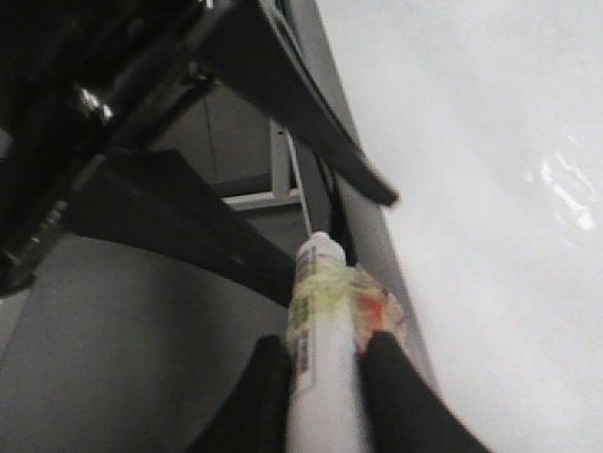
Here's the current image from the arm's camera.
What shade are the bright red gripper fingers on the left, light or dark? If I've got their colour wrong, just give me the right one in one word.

Black

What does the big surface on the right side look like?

A shiny white surface

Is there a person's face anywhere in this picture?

No, there's no face in view.

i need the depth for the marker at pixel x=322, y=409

8.8cm

